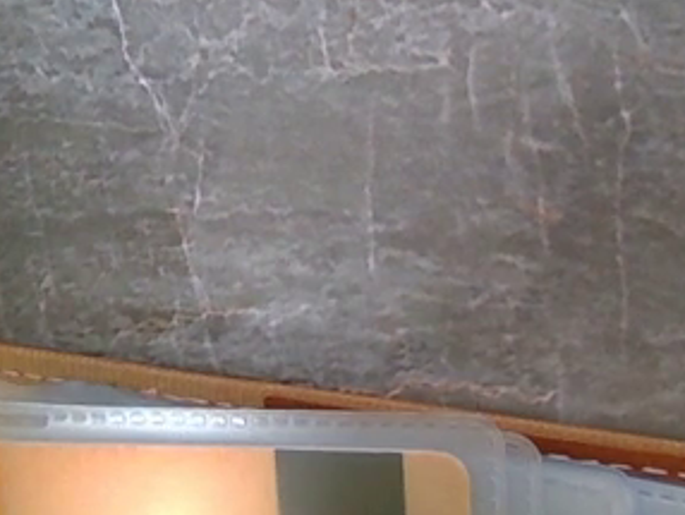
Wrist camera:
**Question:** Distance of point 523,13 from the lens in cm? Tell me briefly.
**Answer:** In camera coordinates, point 523,13 has a depth of 8.7 cm.

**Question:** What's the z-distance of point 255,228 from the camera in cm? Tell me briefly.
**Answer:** The camera sees point 255,228 at a depth of 10.0 cm.

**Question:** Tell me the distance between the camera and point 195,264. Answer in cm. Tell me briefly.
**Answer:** The picture puts point 195,264 at a depth of 10.3 cm.

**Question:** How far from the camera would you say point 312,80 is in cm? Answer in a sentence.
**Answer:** From where the picture was taken, point 312,80 is about 9.5 cm away.

